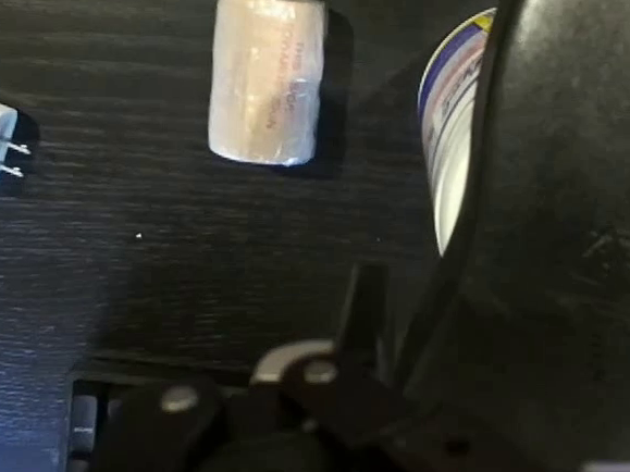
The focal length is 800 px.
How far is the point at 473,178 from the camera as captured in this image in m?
0.17

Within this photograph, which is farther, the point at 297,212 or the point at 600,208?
the point at 297,212

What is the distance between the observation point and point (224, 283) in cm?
46.4

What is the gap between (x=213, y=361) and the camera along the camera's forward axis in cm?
48.0

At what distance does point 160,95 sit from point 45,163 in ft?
0.24

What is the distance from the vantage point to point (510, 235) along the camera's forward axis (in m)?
0.17

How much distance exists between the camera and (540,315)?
0.565ft

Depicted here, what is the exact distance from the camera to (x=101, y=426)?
1.529ft

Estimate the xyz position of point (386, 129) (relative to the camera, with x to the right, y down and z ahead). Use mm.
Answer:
(39, -57, 426)

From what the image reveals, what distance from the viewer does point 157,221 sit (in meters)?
0.46

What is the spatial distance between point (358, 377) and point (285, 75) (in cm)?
28.1

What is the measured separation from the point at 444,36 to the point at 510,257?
0.26 metres

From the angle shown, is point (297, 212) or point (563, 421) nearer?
point (563, 421)

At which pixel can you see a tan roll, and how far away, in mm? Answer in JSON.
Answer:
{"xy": [268, 76], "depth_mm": 377}

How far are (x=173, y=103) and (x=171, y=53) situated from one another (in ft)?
0.08

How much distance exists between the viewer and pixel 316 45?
38.5cm

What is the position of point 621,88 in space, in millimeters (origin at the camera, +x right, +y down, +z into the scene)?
(63, -31, 156)

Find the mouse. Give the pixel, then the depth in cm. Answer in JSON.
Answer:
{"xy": [621, 128], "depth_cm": 15.8}

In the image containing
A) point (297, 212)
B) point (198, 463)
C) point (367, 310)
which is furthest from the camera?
point (297, 212)
